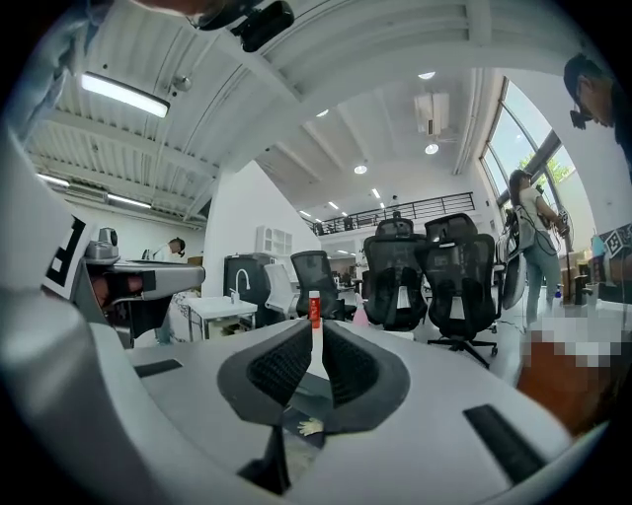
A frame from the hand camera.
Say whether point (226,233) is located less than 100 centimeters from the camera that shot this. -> No
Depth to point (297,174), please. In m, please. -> 6.591 meters
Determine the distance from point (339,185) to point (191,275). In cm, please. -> 693.6 centimeters
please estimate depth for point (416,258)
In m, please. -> 0.966 meters
